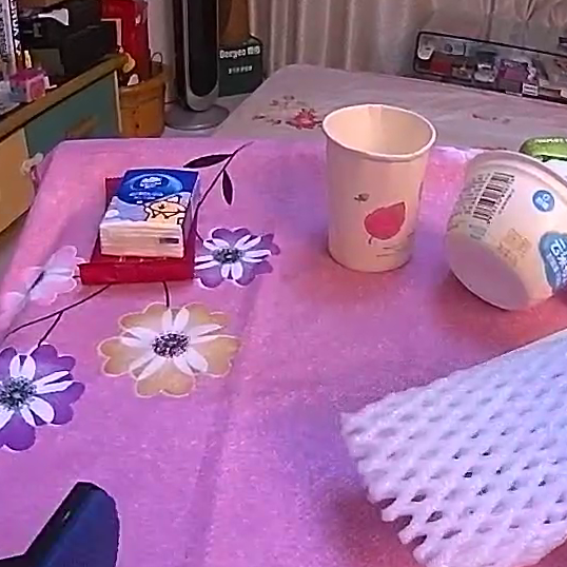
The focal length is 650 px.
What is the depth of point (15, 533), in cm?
23.5
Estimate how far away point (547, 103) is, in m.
2.338
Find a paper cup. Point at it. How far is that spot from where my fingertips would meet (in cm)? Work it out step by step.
Where the fingertips would meet: pixel (358, 488), depth ≈ 13.1 cm
Paper cup: pixel (368, 201), depth ≈ 36.4 cm
Forward = object depth - fingertip depth = 36.4 - 13.1 = 23.3 cm
Right of the fingertips ≈ 0.5 cm
Down from the fingertips ≈ -10.1 cm
Total distance = √(forward² + right² + down²) = √(23.3² + 0.5² + (-10.1)²) = 25.4 cm
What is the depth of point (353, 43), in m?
2.780
